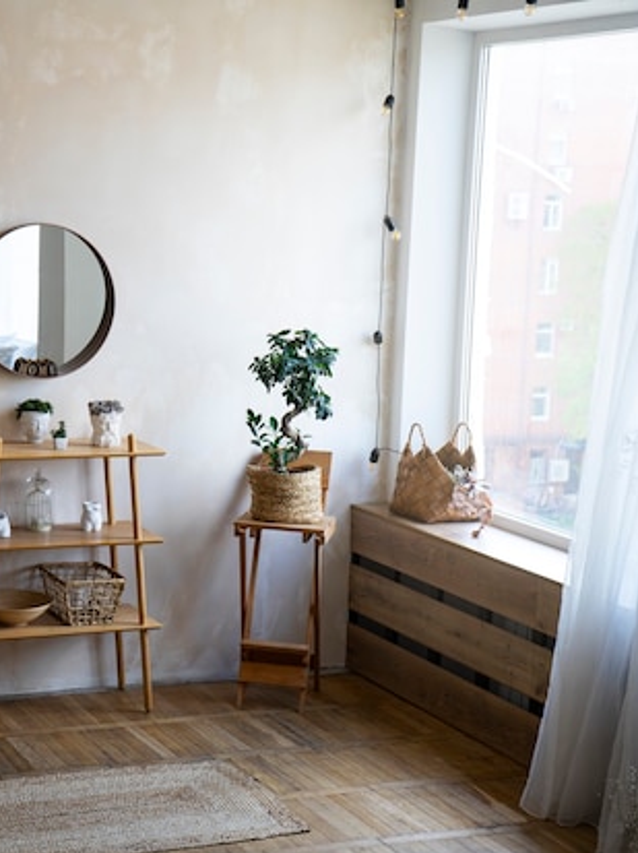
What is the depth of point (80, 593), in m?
4.949
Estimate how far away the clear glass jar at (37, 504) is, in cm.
505.5
